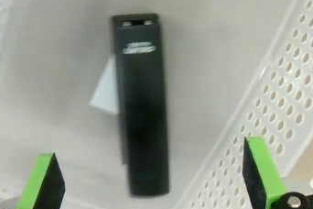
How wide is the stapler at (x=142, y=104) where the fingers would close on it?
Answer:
2.9 cm
